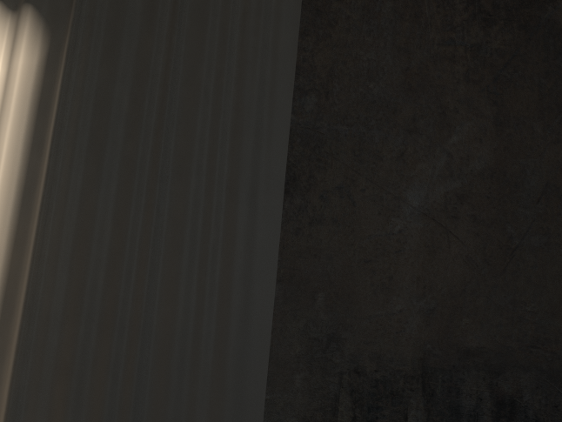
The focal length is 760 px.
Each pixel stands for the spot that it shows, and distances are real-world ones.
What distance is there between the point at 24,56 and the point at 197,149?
135cm

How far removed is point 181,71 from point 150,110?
40 cm

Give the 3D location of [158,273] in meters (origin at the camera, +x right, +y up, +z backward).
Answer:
(-0.82, -0.42, -5.09)

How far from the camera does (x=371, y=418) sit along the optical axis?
5.13m

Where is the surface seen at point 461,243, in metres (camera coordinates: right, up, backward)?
(1.34, -0.24, -5.71)

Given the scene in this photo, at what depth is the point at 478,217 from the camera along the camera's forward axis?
581cm

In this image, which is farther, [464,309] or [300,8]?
[300,8]

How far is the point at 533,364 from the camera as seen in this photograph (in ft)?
17.9

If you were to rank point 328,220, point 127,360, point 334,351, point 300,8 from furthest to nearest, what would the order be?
point 300,8 > point 328,220 > point 334,351 > point 127,360

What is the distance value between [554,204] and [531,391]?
58.3 inches

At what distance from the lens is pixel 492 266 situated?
224 inches

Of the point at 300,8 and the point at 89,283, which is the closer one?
the point at 89,283

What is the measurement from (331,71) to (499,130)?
4.54 ft

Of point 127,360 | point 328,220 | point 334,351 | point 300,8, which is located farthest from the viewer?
point 300,8

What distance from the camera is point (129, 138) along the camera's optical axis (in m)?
5.39

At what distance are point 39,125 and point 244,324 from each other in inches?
77.2

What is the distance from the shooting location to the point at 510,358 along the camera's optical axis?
17.9ft

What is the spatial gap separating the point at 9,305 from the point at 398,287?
8.77 feet

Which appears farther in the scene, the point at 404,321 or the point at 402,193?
the point at 402,193

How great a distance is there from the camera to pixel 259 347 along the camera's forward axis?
5.03m

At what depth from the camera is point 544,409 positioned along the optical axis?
536 centimetres

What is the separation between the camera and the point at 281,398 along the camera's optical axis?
5.07 m

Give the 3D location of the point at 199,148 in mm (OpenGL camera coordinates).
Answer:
(-567, 427, -5434)
